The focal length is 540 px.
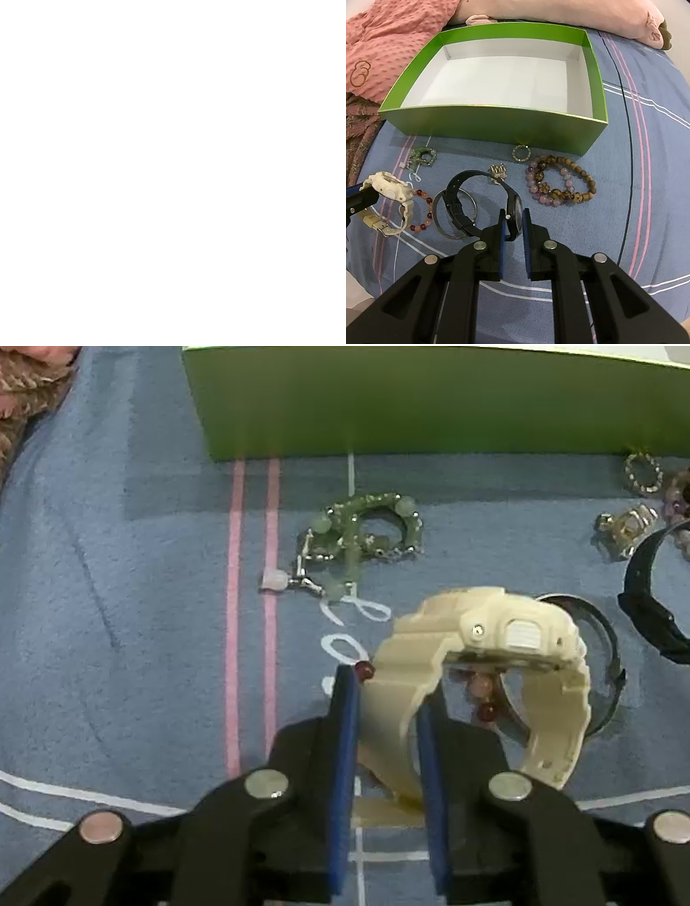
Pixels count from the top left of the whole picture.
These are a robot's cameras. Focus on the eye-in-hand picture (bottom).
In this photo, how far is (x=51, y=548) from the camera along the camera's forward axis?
196mm

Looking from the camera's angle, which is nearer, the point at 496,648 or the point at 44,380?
the point at 496,648

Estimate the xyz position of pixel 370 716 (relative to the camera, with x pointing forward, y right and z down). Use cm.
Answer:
(12.1, 0.6, 2.0)

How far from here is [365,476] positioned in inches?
8.42

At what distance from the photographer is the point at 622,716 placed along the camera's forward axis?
203 millimetres

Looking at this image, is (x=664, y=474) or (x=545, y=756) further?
(x=664, y=474)

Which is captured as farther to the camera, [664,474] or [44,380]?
[664,474]

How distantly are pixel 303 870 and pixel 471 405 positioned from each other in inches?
6.60

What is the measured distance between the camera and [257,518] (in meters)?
0.206

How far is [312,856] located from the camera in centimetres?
7.5

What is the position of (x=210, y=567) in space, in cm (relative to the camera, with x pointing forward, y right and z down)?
(20.1, -5.2, -2.1)

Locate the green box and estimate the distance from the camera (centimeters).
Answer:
(472, 402), 17.9 centimeters

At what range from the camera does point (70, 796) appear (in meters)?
0.180

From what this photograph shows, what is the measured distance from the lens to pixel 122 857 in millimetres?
68

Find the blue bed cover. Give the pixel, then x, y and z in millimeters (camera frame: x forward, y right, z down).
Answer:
(104, 603), at (195, -93, -6)

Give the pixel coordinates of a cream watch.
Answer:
[493,669]

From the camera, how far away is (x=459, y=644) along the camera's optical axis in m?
0.117

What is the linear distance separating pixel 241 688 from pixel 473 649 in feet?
0.336

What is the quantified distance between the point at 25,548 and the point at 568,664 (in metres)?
0.205

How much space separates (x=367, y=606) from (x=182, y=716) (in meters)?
0.081
